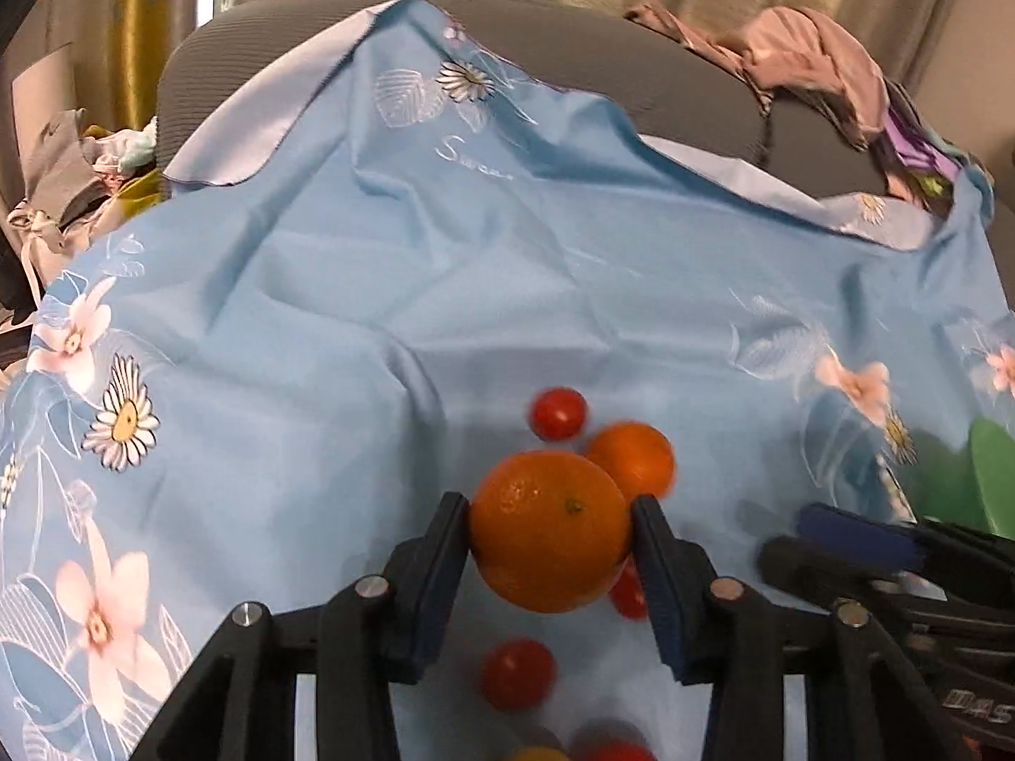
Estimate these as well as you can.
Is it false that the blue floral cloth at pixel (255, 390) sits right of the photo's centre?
Yes
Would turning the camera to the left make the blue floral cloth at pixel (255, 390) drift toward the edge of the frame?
No
